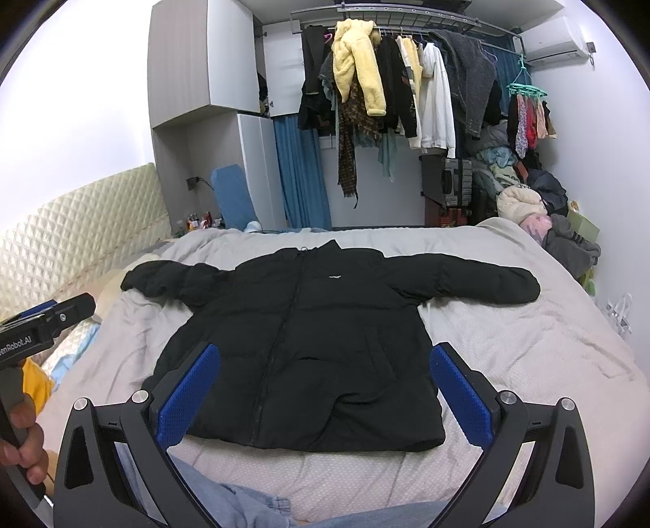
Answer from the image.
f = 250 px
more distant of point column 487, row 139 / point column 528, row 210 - point column 487, row 139
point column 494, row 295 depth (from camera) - 1.7 ft
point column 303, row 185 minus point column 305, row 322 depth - 5.7 ft
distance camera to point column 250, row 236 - 3.9 ft
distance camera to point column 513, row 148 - 4.3 ft
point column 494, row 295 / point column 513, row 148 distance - 5.4 ft
